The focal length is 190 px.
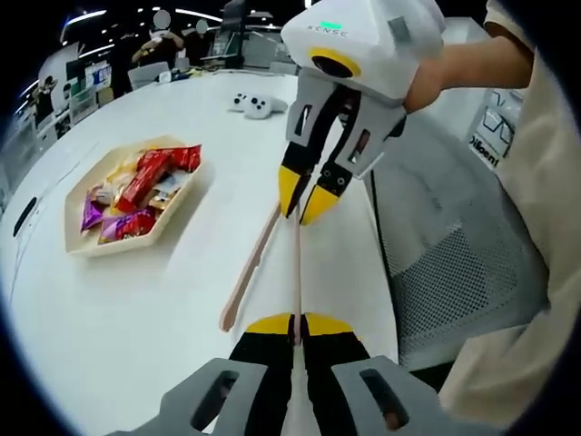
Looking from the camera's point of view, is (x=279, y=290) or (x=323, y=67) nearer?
(x=323, y=67)

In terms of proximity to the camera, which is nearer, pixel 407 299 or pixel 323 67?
pixel 323 67

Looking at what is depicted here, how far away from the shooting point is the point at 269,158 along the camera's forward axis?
0.279 metres

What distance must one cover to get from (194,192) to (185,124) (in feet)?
0.775

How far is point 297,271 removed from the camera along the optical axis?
0.150 metres

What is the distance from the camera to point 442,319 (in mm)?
128

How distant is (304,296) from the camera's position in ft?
0.506

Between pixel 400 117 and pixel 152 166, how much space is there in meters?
0.239

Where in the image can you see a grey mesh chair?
(454, 272)

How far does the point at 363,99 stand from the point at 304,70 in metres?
0.049

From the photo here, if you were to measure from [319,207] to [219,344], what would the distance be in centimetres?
13.5

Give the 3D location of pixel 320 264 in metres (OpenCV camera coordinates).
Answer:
(0.025, 0.040, 0.178)

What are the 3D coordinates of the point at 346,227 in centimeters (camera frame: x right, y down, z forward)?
(6.0, 0.5, 21.8)

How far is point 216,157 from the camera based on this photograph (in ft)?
0.849

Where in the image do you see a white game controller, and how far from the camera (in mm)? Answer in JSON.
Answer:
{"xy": [254, 109], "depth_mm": 370}

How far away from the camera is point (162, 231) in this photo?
0.162 m

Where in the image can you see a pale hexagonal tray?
(86, 238)

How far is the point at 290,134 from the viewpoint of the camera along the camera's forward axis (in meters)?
0.145

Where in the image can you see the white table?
(136,309)

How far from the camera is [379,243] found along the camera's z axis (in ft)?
0.702

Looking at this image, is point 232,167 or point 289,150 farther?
point 232,167
